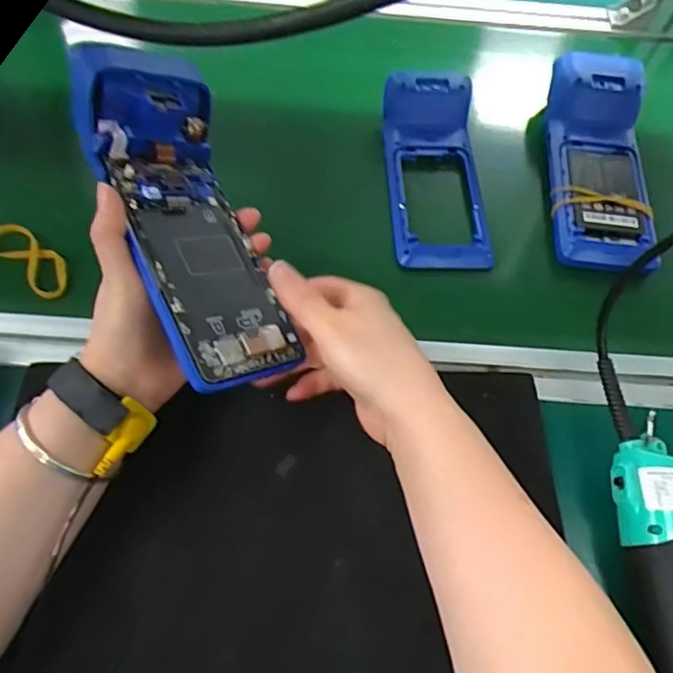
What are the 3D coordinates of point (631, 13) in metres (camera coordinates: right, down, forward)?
(0.324, -0.356, 0.613)

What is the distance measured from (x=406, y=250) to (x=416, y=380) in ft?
0.614

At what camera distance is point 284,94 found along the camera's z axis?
554 mm

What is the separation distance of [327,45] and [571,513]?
1.633 ft

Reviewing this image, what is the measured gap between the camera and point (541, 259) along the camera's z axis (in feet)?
1.615

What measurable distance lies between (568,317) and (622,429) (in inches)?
6.35

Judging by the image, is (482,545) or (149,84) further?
(149,84)

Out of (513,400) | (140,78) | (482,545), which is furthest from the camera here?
(513,400)

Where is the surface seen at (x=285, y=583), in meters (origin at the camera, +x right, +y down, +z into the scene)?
(-0.031, 0.148, 0.333)

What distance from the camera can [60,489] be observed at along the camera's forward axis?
0.296 m

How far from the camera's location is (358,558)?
1.126 feet

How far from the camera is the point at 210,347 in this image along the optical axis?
315 mm

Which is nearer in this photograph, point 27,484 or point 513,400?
point 27,484

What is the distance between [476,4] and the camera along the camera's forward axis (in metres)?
0.630

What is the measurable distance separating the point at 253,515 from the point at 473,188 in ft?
1.093

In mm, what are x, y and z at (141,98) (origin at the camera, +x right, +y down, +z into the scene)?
(-123, -149, 349)

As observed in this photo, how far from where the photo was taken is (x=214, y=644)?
1.030 feet

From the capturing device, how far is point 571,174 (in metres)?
0.489

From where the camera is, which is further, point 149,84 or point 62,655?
point 149,84

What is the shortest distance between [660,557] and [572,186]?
304mm

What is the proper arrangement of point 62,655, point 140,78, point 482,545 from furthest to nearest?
1. point 140,78
2. point 62,655
3. point 482,545

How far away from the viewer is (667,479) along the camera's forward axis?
33.6 cm

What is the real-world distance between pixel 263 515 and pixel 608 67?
0.487 m
